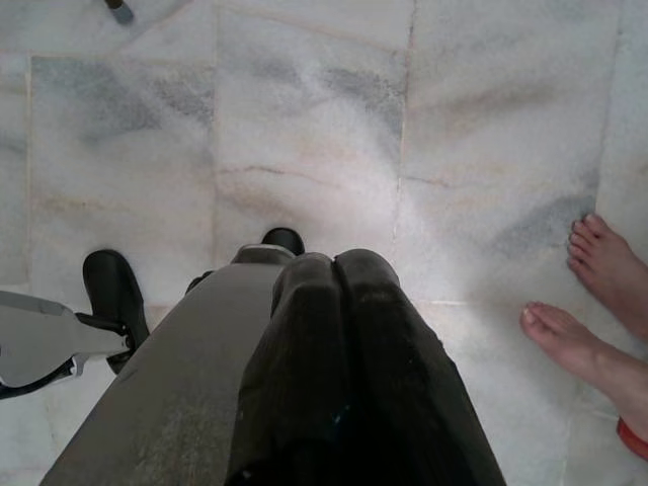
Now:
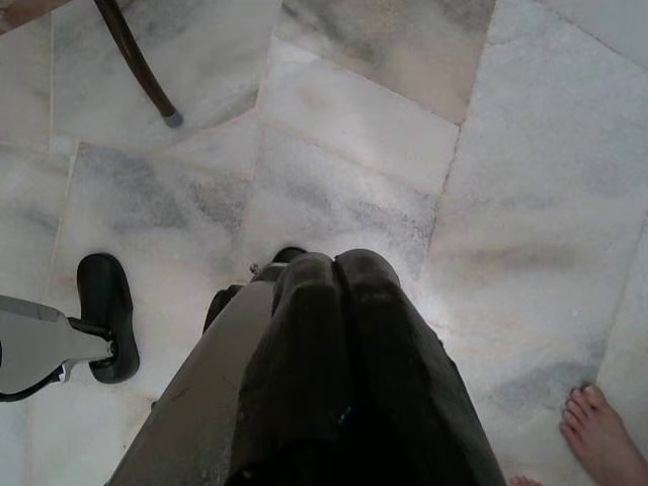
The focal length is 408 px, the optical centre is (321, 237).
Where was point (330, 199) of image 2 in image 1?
[298, 72]
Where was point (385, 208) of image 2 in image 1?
[355, 71]
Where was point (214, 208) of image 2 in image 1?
[183, 101]
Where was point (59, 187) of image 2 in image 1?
[20, 107]
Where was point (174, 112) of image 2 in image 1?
[122, 5]
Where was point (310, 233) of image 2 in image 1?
[284, 110]
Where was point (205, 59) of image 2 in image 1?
out of view
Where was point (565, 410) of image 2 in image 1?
[570, 245]
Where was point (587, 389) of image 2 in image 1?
[588, 218]
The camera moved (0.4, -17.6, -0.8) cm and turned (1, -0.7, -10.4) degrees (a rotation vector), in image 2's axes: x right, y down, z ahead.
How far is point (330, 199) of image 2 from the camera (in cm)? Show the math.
Match in image 1: (298, 72)
Lens distortion: small
Corrected for the turn = (298, 72) rotated by (-1, 0.7, 10.4) degrees = (332, 79)
Parallax in y = 79 − 199 = -120 px
Pixels from centre = 79 − 237 = -158 px
Depth = (focal length × move down − pixels from centre × move ahead) ÷ parallax = (408 × (-17.6) − (-158) × (-0.8)) ÷ (-120) = (-7180.8 − 126.4) ÷ (-120) = -7307.2 ÷ (-120) = 60.9 cm
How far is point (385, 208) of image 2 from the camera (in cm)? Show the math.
Match in image 1: (355, 71)
Lens distortion: small
Corrected for the turn = (355, 71) rotated by (-1, 0.7, 10.4) degrees = (388, 88)
Parallax in y = 88 − 208 = -120 px
Pixels from centre = 88 − 237 = -149 px
Depth = (focal length × move down − pixels from centre × move ahead) ÷ parallax = (408 × (-17.6) − (-149) × (-0.8)) ÷ (-120) = (-7180.8 − 119.2) ÷ (-120) = -7300 ÷ (-120) = 60.8 cm
